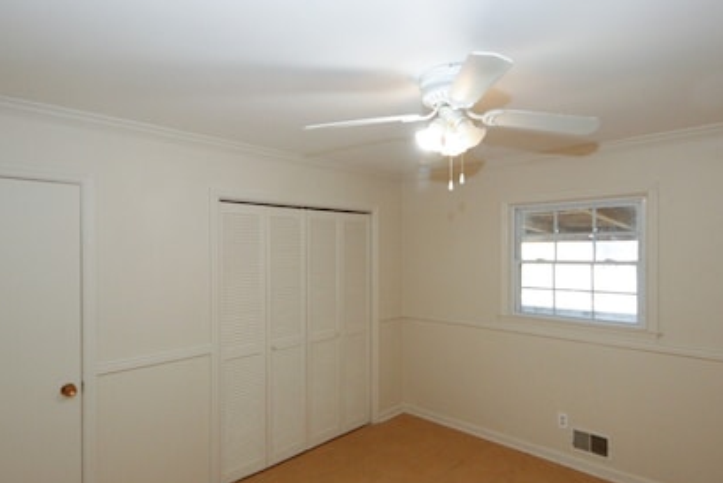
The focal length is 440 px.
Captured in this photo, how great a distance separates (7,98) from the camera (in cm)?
240

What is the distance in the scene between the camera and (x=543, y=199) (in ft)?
11.6

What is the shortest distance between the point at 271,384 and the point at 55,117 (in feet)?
7.29

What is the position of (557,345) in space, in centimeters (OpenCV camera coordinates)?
(159, 85, 338)

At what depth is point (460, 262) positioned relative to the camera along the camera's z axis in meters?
4.10

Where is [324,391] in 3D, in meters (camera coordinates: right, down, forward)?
(-0.32, 1.36, 3.86)

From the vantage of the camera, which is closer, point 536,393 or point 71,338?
point 71,338

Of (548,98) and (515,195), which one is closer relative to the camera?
(548,98)

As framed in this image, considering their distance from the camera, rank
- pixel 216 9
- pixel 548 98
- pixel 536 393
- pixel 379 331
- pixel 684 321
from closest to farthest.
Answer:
pixel 216 9 → pixel 548 98 → pixel 684 321 → pixel 536 393 → pixel 379 331

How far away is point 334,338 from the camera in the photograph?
3976 millimetres

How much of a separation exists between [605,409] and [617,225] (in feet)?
4.53

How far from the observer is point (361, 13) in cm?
154

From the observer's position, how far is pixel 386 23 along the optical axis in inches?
62.6

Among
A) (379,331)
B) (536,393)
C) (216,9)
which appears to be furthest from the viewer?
(379,331)

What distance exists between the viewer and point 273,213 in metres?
3.53

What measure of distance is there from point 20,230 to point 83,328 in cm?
60

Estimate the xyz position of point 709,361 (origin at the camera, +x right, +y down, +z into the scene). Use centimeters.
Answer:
(228, 79, 266)

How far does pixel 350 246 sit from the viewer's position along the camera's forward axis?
13.6ft

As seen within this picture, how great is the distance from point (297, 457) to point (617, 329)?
272cm

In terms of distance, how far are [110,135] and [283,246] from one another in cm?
137

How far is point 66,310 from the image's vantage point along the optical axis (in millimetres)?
2531

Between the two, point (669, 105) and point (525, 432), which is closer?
point (669, 105)

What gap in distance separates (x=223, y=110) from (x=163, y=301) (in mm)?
1265
